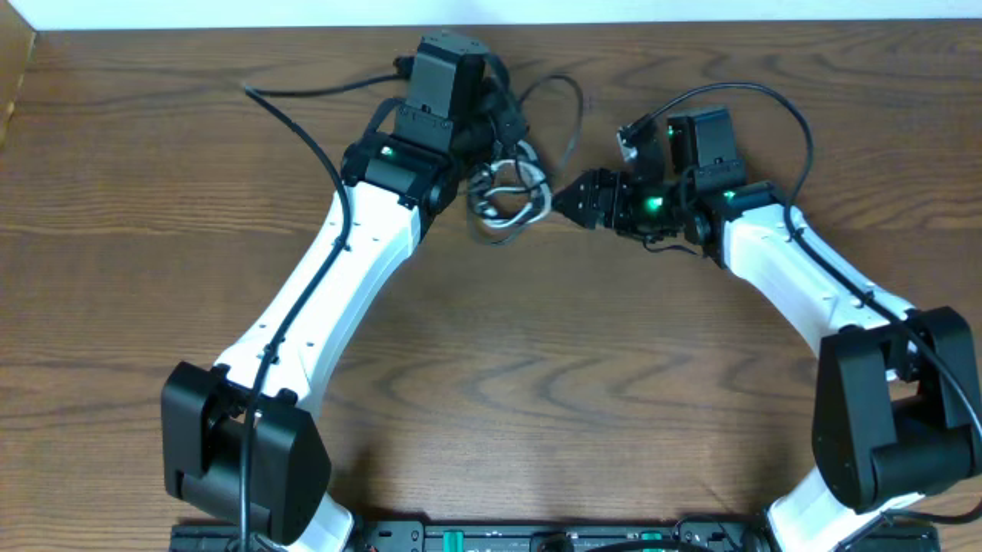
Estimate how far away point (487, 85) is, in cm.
67.2
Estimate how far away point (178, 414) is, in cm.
43.0
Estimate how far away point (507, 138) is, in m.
0.685
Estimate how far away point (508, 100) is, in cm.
66.9
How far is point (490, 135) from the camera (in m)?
0.664
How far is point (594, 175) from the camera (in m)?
0.769
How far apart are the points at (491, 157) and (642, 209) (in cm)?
18.1
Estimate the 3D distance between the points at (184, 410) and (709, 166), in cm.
50.8
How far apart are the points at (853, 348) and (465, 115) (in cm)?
34.4
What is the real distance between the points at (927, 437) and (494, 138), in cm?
42.8
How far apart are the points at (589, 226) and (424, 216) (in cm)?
27.3
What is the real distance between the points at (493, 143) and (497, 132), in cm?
1.3
